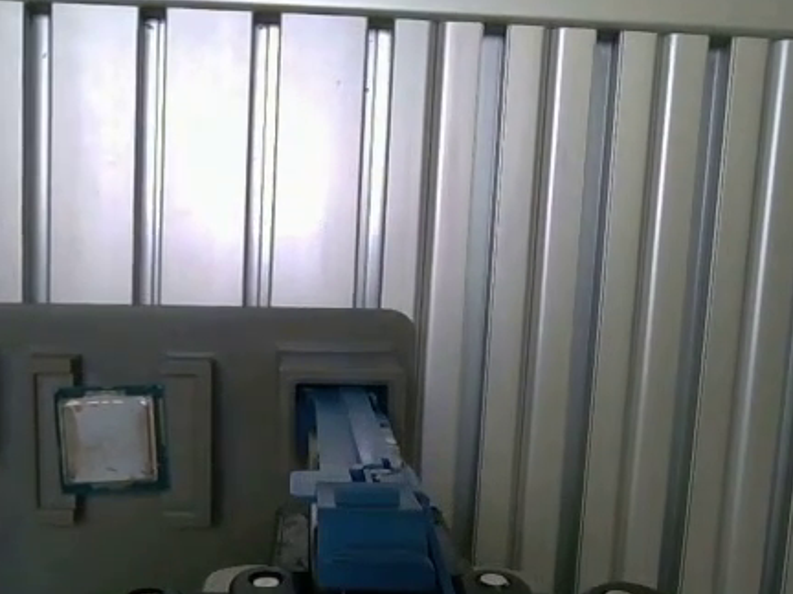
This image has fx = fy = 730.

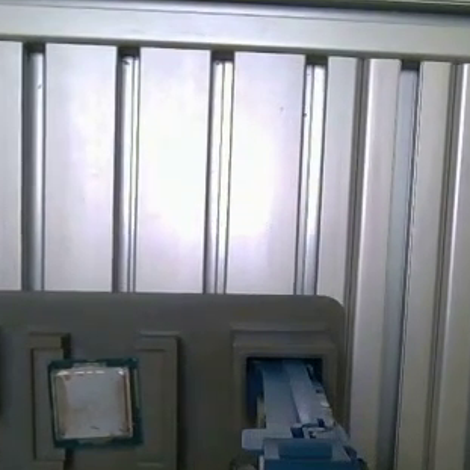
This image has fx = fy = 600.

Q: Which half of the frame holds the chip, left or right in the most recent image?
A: left
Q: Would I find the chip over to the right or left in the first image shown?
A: left
